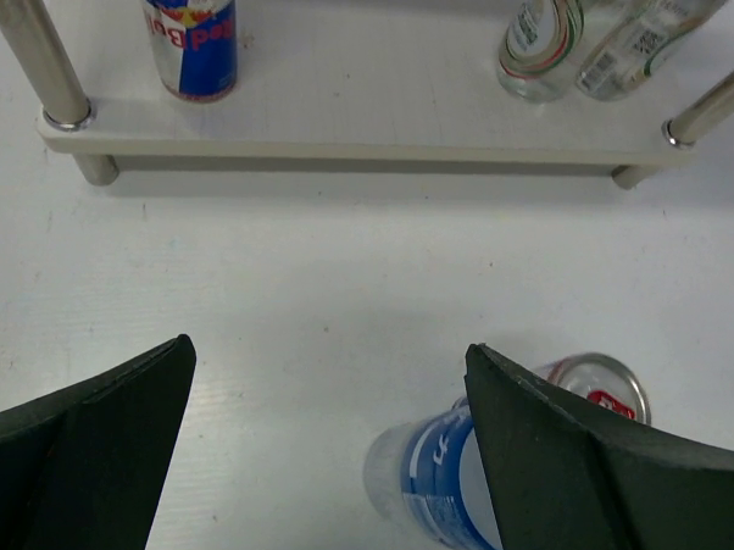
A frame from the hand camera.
From the fingertips, the distance to the bottle @ (650, 35) comes to 13.4 inches.
The side offset from the fingertips to the can @ (193, 31) works out to 3.3 inches left.
